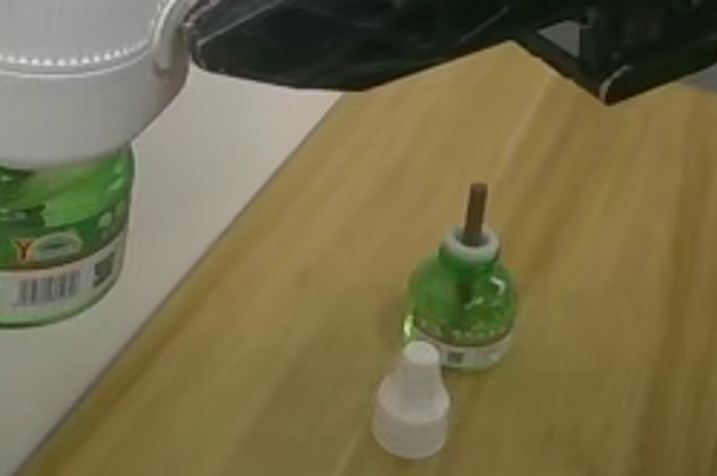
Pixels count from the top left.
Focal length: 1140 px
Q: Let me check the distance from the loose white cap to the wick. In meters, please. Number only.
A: 0.073
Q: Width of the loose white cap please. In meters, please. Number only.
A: 0.026
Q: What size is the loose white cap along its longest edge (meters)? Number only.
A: 0.043
